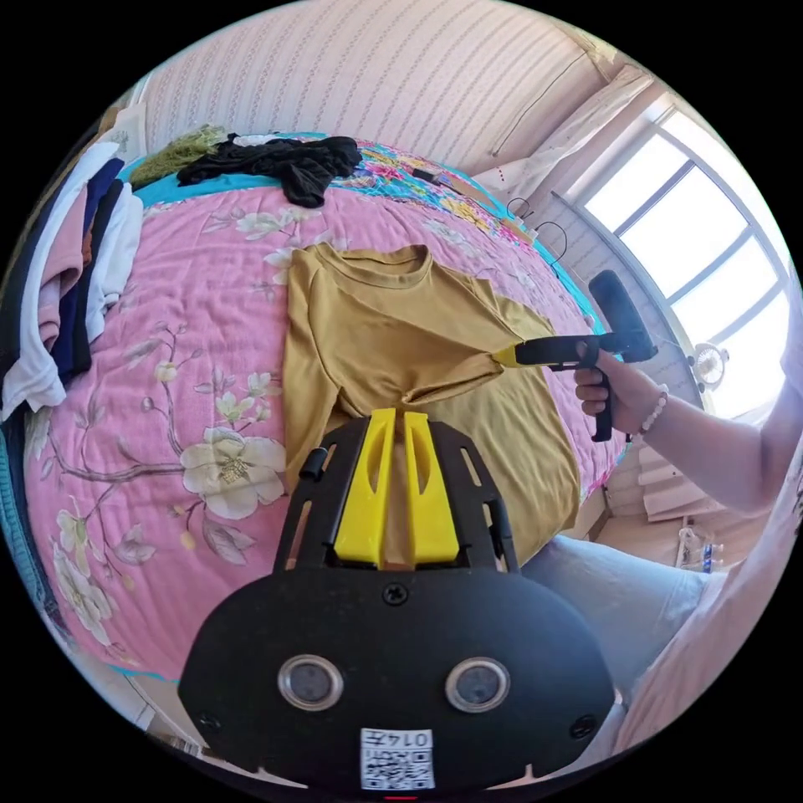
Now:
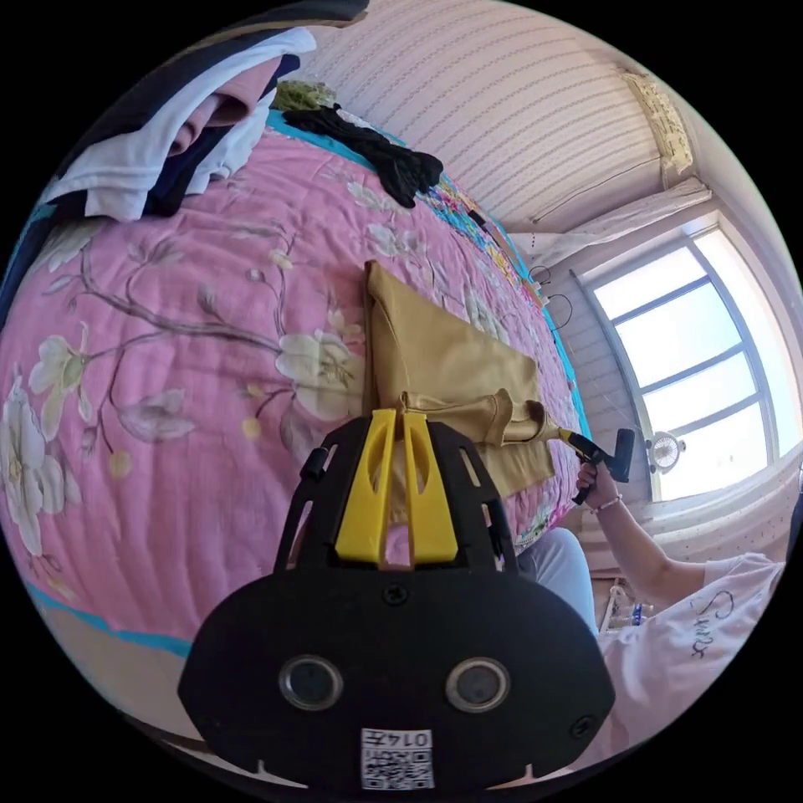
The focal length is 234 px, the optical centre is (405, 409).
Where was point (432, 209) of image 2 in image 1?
[359, 190]
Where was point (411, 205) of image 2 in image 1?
[319, 202]
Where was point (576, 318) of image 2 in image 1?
[575, 242]
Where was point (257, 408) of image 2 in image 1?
[185, 523]
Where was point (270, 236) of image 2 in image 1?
[154, 349]
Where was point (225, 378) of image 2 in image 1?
[159, 506]
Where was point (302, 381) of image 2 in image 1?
[206, 491]
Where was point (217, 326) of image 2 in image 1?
[138, 467]
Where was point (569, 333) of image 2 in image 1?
[572, 261]
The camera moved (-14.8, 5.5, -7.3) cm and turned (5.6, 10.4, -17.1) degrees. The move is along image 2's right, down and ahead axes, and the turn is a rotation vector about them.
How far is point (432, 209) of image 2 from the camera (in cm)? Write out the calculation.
Same point in image 1: (359, 190)
Lens distortion: too large to triangulate
Depth by eye ~ 68.6 cm
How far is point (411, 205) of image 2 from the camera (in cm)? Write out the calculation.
Same point in image 1: (319, 202)
Lens distortion: too large to triangulate
Depth by eye ~ 49.9 cm
